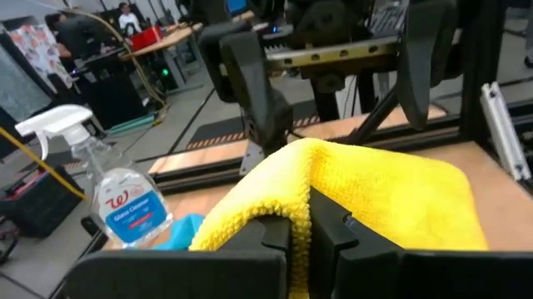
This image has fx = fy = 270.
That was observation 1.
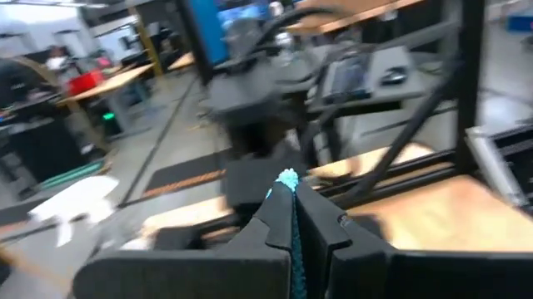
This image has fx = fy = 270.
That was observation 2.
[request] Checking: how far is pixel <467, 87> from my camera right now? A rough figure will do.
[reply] 467 mm
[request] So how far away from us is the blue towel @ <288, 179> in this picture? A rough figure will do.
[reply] 104 mm
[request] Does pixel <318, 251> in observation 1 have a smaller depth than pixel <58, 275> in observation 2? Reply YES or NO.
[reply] YES
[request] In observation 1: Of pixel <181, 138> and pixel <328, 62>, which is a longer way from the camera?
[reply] pixel <181, 138>
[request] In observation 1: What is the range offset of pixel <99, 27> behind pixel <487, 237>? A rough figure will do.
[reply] 3468 mm
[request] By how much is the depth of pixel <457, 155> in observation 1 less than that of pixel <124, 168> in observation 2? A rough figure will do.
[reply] 2835 mm
